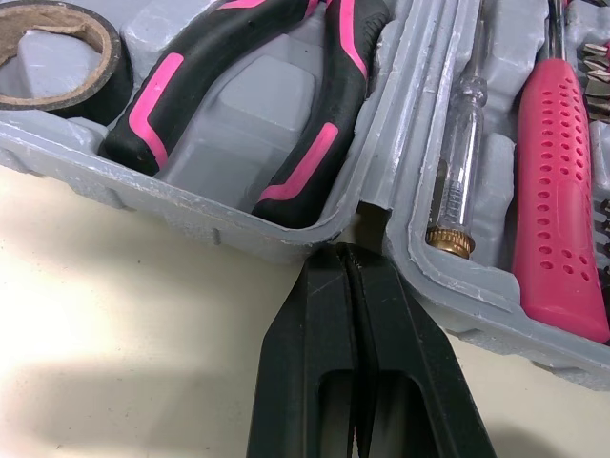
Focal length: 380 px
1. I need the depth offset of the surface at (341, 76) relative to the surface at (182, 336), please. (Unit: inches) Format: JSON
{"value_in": 0.8}
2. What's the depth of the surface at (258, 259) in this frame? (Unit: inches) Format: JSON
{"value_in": 3.7}
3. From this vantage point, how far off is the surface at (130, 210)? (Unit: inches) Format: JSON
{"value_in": 3.7}
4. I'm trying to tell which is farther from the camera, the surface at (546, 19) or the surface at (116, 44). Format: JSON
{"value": "surface at (546, 19)"}
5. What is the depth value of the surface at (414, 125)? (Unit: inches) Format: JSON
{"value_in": 4.1}
